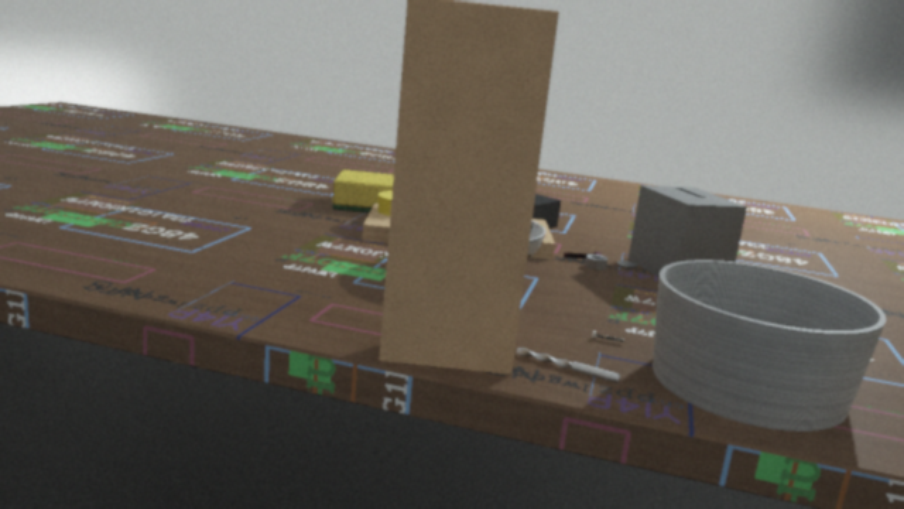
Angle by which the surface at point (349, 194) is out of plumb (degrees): 0°
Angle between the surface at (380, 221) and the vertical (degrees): 86°
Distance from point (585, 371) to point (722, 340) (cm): 9.1 cm
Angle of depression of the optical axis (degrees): 16°
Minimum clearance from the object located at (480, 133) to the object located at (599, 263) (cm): 24.4 cm
